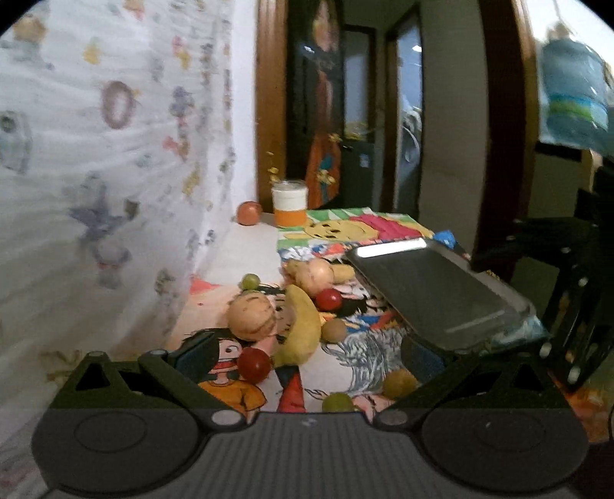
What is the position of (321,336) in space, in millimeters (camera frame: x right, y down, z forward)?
(12, 77, 302)

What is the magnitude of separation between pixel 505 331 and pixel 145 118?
44.8cm

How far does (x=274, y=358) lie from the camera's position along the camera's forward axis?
0.253 metres

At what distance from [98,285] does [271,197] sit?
64.2 cm

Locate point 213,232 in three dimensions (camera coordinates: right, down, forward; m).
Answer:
(-0.153, -0.054, 0.435)

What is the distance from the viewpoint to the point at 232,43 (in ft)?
1.834

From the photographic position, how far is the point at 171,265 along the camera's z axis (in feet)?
0.820

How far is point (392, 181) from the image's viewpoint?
252.3 centimetres

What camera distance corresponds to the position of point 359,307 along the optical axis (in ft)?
1.208

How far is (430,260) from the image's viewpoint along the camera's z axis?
1.620 feet

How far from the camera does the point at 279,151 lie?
27.68 inches

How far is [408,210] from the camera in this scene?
8.748 feet

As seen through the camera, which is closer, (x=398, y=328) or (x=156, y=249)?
(x=156, y=249)

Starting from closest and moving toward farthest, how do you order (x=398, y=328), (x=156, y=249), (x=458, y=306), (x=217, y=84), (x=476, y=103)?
(x=156, y=249) → (x=398, y=328) → (x=458, y=306) → (x=217, y=84) → (x=476, y=103)

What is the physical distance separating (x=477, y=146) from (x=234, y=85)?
3.674 ft

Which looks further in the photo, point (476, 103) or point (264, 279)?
point (476, 103)

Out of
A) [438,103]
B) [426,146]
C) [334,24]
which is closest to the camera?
[334,24]

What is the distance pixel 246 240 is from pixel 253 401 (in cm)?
42.5

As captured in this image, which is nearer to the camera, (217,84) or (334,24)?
(217,84)

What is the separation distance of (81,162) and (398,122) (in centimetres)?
267.3

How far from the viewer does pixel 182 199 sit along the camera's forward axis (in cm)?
27.7

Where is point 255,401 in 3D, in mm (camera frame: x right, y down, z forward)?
(-46, 116, 220)

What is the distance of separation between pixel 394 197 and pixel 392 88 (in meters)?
1.054
